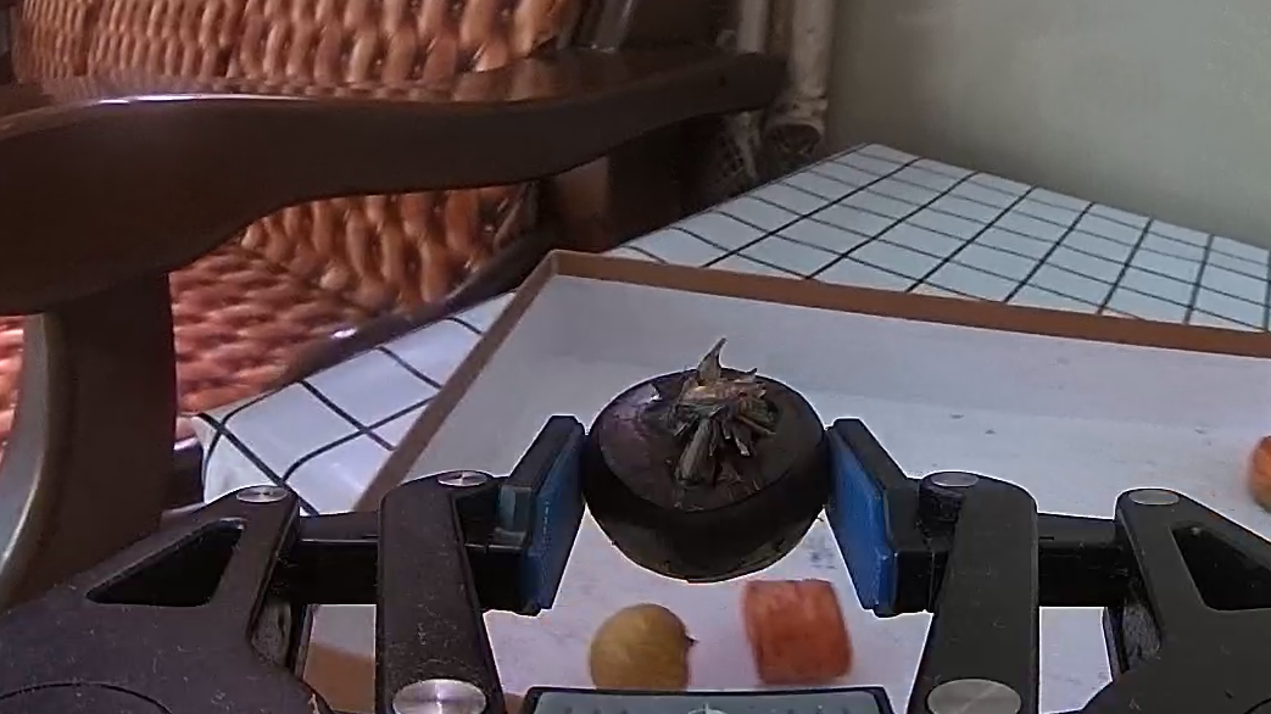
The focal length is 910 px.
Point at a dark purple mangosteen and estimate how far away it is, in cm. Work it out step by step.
Location: (704, 494)
Edges: (596, 521), (821, 424)
Apparent size = √((821 − 596)² + (521 − 424)²) = 245 px
True size ≈ 3.7 cm
Distance from the camera = focal length × true size ÷ apparent size = 910 × 3.7 ÷ 245 = 13.7 cm
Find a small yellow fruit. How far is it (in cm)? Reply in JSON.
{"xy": [640, 646], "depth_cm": 19.8}
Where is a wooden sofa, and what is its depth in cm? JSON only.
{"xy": [282, 62], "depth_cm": 81.4}
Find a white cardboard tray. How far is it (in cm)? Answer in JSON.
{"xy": [952, 341], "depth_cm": 33.9}
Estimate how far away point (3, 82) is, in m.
1.36
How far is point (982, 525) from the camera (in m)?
0.09
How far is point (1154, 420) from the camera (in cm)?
33.0
